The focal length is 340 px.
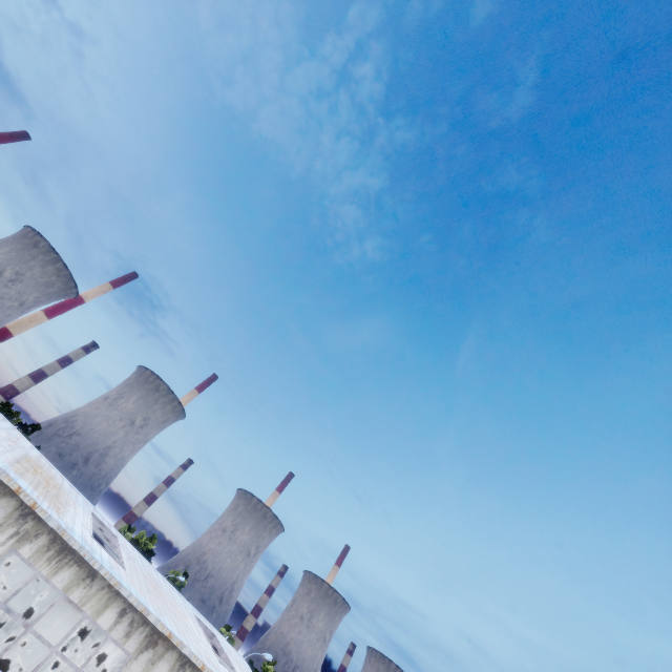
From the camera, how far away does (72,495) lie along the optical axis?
16078 millimetres

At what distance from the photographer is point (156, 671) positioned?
39.5 feet

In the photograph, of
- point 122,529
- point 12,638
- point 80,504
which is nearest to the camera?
point 80,504

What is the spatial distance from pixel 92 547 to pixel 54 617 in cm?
1720

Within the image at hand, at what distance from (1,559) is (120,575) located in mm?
3625

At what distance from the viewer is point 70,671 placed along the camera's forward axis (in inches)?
854

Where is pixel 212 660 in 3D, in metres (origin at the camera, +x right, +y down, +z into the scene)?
(-5.13, 13.53, 13.98)

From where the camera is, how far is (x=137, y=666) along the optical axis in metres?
11.7

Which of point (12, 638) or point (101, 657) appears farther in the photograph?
point (101, 657)

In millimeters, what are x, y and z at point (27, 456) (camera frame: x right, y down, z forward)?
(-13321, 5197, 14523)

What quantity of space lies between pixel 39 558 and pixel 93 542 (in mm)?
2118

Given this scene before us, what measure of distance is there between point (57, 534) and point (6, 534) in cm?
129

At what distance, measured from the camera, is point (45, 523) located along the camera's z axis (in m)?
11.1

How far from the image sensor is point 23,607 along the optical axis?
2105 cm

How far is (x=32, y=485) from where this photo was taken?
11750 mm

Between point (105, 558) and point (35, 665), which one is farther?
point (35, 665)

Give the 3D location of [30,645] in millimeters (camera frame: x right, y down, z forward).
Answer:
(-18936, 19197, 20859)

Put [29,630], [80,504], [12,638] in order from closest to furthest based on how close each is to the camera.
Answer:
[29,630], [80,504], [12,638]

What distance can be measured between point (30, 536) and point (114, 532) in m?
7.88

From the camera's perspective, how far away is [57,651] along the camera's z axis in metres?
10.6

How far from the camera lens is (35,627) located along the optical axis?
69.4ft

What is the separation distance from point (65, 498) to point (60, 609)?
586 inches
